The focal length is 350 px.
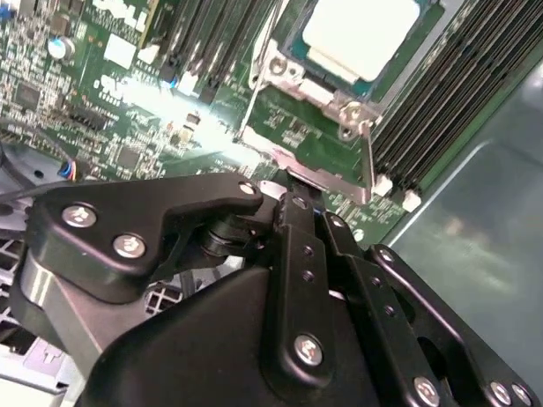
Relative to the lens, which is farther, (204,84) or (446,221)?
(446,221)

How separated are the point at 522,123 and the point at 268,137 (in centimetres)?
12.9

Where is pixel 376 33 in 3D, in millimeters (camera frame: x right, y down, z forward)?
(49, -80, 162)

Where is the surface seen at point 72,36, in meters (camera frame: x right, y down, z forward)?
(-0.098, -0.082, 0.169)

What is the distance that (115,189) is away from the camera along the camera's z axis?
83mm

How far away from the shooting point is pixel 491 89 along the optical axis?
181 mm

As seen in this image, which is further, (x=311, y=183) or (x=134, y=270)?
(x=311, y=183)

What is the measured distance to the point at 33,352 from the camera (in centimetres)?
17.6

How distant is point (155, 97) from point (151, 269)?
138mm

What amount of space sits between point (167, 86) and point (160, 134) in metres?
0.027

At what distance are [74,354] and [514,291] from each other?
6.04 inches

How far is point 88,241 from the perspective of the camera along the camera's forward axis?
0.066 m

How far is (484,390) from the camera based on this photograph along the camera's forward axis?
0.081 meters

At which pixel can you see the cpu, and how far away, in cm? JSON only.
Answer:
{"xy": [356, 29], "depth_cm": 16.1}

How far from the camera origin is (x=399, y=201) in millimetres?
197

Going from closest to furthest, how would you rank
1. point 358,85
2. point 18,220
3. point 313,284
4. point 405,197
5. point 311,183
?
1. point 313,284
2. point 311,183
3. point 358,85
4. point 405,197
5. point 18,220

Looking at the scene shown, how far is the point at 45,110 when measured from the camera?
7.36 inches

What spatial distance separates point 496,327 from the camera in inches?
5.47
